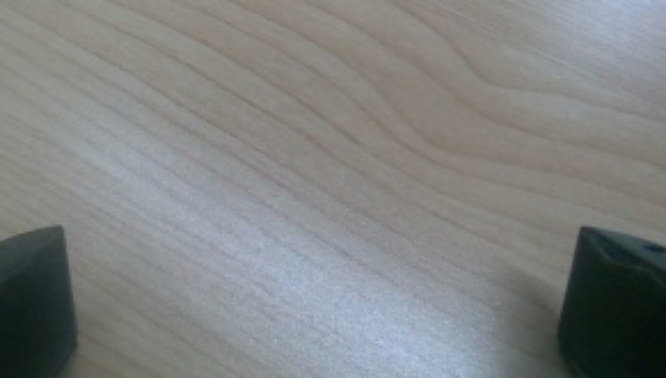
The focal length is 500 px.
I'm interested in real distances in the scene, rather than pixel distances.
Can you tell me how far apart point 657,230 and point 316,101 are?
3.14 inches

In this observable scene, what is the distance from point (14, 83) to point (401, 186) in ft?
0.321

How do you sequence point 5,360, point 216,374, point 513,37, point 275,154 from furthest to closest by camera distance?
point 513,37 > point 275,154 > point 216,374 > point 5,360

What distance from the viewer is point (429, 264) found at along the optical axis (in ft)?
0.346

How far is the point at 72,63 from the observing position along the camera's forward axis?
121 millimetres

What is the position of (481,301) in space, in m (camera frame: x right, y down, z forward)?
(0.029, 0.023, 0.103)

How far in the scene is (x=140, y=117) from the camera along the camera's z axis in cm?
11.6

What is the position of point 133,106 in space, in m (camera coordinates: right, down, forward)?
(-0.048, -0.020, 0.117)

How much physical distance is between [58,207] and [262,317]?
0.051 meters

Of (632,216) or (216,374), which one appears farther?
(632,216)

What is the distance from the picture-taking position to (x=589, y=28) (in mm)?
144

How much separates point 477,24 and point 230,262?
0.093m

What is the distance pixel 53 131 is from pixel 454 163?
9.4cm

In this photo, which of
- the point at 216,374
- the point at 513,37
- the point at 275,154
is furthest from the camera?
the point at 513,37

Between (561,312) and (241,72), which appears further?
(241,72)

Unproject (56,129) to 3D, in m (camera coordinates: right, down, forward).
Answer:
(-0.066, -0.014, 0.112)

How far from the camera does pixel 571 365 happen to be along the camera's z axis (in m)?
0.099

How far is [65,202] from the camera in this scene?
0.103m

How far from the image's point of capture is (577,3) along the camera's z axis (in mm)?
149

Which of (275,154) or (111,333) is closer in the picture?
(111,333)

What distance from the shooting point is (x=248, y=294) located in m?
0.098

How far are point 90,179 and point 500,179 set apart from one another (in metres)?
0.092

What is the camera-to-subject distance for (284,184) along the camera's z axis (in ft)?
0.364
